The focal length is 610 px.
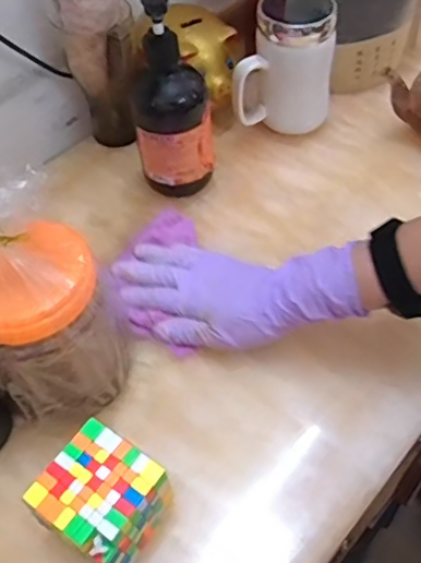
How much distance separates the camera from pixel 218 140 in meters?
0.68

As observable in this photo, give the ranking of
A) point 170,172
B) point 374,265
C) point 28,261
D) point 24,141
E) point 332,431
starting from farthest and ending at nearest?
point 24,141
point 170,172
point 332,431
point 374,265
point 28,261

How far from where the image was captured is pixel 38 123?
64.0cm

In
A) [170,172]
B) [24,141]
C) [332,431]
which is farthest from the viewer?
[24,141]

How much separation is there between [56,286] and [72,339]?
3.9cm

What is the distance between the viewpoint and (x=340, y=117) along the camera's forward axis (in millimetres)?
674

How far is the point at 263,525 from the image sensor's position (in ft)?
1.39

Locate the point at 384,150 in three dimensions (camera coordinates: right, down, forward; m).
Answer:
(0.186, -0.141, 0.633)

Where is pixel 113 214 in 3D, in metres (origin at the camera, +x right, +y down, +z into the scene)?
(-0.095, -0.067, 0.603)

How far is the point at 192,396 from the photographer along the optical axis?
0.48 m

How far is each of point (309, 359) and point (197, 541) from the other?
0.16 meters

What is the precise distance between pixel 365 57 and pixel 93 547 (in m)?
0.56

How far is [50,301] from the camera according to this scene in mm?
374

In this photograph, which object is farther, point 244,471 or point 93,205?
point 93,205

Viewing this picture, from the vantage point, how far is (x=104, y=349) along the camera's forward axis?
16.96 inches

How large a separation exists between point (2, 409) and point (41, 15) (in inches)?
13.80

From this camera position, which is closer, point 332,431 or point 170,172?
point 332,431

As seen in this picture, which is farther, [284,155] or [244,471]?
[284,155]

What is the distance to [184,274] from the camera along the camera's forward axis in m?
0.51

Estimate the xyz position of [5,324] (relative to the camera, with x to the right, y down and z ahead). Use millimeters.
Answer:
(-122, 25, 371)

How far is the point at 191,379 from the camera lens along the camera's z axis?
0.49m

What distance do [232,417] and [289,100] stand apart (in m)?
0.34

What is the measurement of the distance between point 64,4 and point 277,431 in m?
0.39
